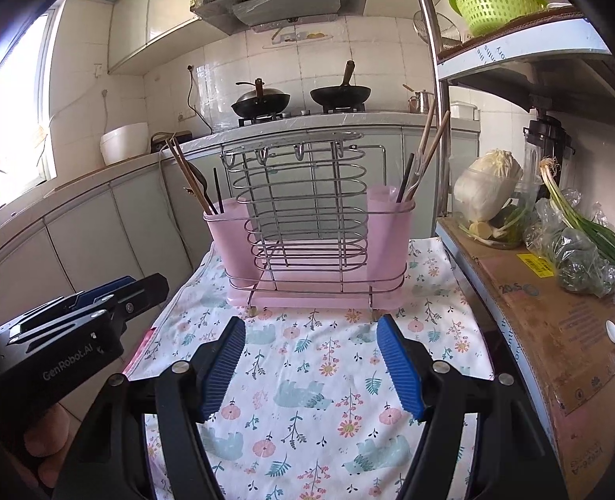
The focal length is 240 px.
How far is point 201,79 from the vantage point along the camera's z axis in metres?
1.306

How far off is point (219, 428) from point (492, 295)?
0.420 metres

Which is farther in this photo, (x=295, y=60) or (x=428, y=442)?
(x=295, y=60)

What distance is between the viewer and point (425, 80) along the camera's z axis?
1154 millimetres

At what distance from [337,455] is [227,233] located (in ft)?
0.966

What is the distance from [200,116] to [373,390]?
6.106 feet

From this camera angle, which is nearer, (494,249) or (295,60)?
(494,249)

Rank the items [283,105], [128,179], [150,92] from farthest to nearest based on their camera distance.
[150,92] > [283,105] > [128,179]

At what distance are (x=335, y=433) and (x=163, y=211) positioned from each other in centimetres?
127.4

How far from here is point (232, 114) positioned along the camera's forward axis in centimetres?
143.4

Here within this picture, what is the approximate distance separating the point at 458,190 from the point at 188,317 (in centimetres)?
57.2

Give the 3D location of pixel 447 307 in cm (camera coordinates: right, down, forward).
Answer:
(20.5, 8.3, 30.5)

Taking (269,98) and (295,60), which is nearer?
(269,98)

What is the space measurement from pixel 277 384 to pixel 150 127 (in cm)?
210.3

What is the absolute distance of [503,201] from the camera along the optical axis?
37.0 cm

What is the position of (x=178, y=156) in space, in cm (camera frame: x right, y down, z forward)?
(-16.9, -12.4, 26.9)

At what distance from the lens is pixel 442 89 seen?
413mm

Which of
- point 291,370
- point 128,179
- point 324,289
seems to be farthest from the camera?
point 128,179

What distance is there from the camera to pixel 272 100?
105.6cm

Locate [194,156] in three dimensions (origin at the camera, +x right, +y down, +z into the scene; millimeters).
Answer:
(-548, -455, 1031)

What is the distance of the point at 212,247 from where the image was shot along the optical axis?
517 mm

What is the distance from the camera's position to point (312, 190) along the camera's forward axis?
105.9 centimetres

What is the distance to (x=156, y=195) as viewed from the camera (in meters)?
1.041
